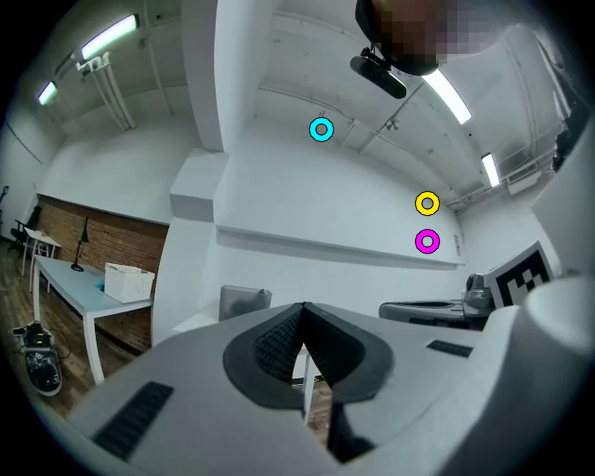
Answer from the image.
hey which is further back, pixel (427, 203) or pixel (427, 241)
Between pixel (427, 203) and pixel (427, 241), the one lying at greater depth is pixel (427, 203).
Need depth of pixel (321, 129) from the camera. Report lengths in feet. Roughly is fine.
The camera's distance to pixel (321, 129) comes out to 5 feet.
